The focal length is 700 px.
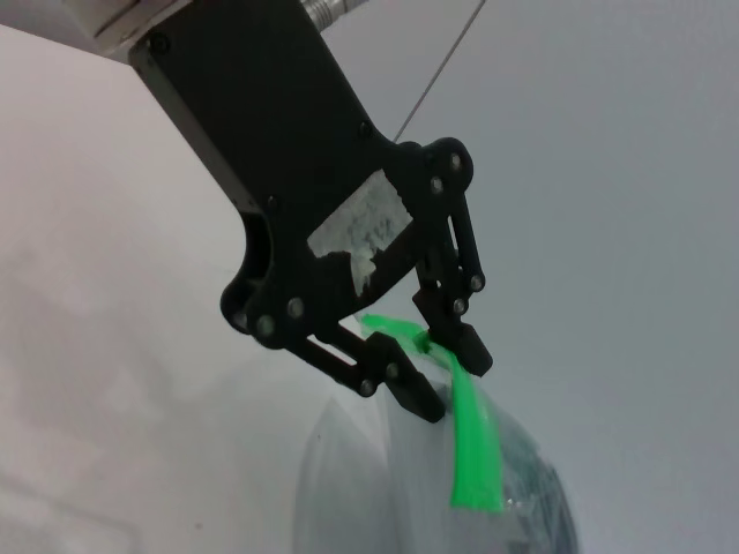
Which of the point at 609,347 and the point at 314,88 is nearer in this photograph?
the point at 314,88

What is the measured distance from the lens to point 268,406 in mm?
416

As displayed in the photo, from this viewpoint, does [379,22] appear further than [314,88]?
Yes

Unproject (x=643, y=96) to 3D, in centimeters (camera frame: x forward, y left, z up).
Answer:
(42.3, -16.0, 10.9)

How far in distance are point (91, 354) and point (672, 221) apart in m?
0.329

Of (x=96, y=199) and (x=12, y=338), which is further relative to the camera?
(x=96, y=199)

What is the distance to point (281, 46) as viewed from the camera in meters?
0.164

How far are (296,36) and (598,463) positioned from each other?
34.9cm

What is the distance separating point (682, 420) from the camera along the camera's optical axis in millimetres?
395

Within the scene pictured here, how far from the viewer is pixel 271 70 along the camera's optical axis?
163 mm

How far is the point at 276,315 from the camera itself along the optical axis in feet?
0.575

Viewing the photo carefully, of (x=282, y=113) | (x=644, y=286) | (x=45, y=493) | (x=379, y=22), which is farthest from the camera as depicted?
(x=379, y=22)

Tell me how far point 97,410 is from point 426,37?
367 millimetres

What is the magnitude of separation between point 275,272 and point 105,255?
0.294 m

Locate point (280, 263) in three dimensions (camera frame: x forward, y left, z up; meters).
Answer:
(0.172, 0.024, 0.004)

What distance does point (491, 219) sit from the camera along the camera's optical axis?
49.4 centimetres

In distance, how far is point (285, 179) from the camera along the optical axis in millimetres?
169

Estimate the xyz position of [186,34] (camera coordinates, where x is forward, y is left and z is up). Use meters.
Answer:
(0.155, 0.042, 0.054)

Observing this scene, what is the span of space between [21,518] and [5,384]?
2.68 inches

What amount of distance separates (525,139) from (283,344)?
1.130 ft

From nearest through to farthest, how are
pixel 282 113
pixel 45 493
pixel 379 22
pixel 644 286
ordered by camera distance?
pixel 282 113
pixel 45 493
pixel 644 286
pixel 379 22

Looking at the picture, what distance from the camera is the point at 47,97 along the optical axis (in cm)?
53.2

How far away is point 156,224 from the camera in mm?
488
